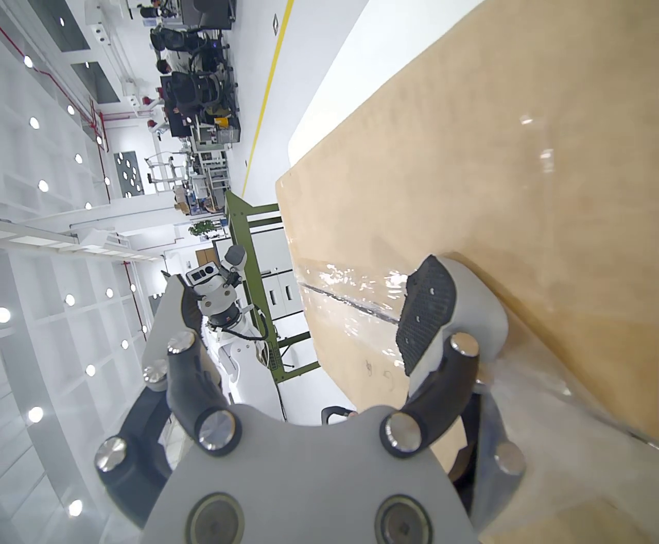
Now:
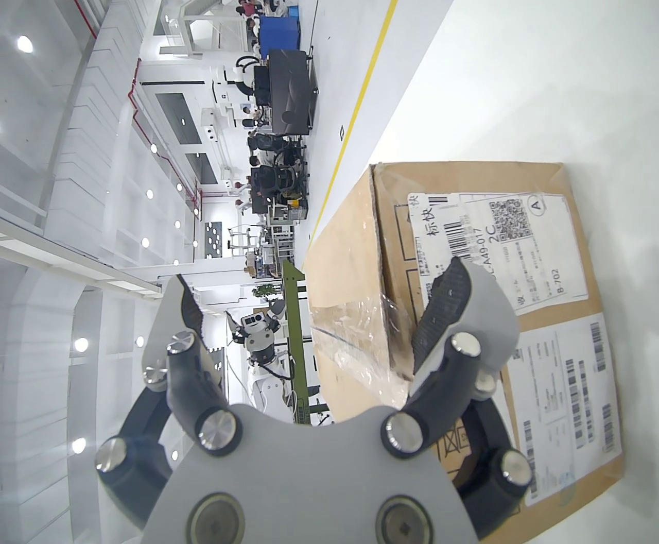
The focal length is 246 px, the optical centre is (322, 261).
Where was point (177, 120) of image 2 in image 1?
[53, 20]
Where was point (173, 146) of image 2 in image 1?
[53, 56]
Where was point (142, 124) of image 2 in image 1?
[9, 31]
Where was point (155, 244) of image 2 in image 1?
[56, 186]
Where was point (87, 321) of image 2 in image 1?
[1, 288]
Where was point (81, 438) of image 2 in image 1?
[36, 407]
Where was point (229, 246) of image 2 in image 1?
[151, 180]
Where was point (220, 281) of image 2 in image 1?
[148, 222]
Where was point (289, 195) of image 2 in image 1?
[214, 112]
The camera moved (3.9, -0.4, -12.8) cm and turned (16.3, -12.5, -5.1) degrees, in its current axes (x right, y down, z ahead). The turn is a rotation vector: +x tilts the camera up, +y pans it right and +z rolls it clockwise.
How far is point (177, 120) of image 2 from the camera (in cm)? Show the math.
In image 1: (53, 20)
Lens distortion: too large to triangulate
Estimated depth ≈ 597.6 cm
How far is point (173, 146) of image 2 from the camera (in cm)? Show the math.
In image 1: (53, 56)
Lens distortion: too large to triangulate
Estimated depth ≈ 611.9 cm
